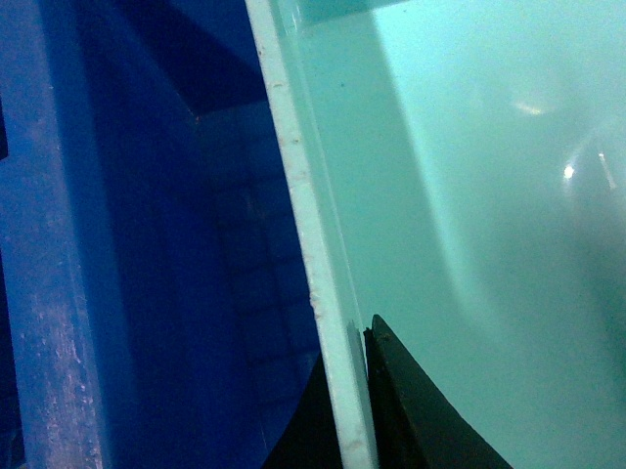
If I'm looking through this camera, how far away is pixel <537, 414>? Measure in metres.
0.148 m, roughly.
If I'm looking through this camera, how far away is pixel <113, 344>? Measure in metres.
0.105 m, roughly.
If I'm looking through this camera, how far away is pixel <113, 312>? Measure in metres.
0.107 m, roughly.
If I'm looking through this camera, how far away is pixel <21, 172>? Measure in metres.
0.115 m, roughly.
If I'm looking through this camera, how far away is pixel <286, 342>? Measure in metres.
0.247 m, roughly.
If I'm looking through this camera, how far away is pixel <100, 149>? Measure in metres.
0.117 m, roughly.
0.13 m: is pixel <247, 148> farther than that from the camera?
Yes
